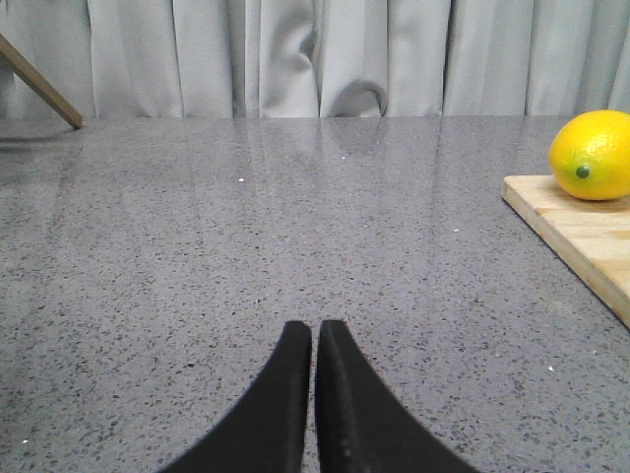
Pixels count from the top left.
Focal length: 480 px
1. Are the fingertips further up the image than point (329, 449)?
yes
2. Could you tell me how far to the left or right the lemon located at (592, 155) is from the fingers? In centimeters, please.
right 19.1
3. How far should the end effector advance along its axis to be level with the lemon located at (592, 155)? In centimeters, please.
22.6
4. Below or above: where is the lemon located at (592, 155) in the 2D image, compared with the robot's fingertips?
above
